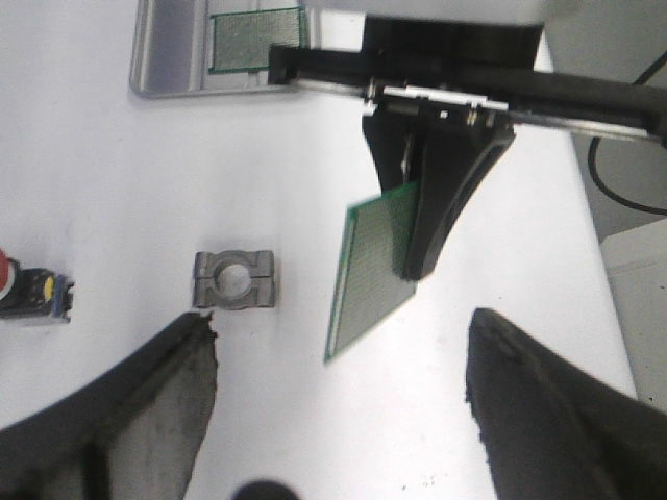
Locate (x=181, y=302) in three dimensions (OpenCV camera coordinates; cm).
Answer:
(-10.3, 5.1, 34.5)

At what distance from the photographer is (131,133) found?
15.65 inches

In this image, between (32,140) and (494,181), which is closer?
(494,181)

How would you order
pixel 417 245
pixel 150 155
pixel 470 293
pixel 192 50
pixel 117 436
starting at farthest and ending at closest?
pixel 192 50
pixel 150 155
pixel 470 293
pixel 417 245
pixel 117 436

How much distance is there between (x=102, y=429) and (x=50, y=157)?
382mm

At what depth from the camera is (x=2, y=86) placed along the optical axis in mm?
422

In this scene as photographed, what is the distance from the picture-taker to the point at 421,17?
0.15 m

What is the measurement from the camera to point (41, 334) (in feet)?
1.13

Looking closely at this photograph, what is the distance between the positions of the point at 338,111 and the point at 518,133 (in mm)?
134

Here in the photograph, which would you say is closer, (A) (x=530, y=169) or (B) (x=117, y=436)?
(B) (x=117, y=436)

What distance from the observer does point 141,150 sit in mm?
391

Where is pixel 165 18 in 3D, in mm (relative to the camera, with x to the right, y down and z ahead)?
(-143, -176, 435)

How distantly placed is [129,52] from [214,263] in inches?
8.20

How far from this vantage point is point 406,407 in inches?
12.27

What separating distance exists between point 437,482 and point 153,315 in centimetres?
20.6

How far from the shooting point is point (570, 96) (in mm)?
180

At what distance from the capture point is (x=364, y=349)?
32.6cm

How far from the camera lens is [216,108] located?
0.40m

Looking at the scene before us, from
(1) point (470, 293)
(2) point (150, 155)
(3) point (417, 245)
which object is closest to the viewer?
(3) point (417, 245)

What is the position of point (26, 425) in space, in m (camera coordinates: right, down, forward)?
(-0.042, 0.027, 0.071)

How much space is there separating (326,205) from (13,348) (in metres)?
0.23

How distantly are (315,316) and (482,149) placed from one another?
0.19 m

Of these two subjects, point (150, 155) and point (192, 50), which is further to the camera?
point (192, 50)
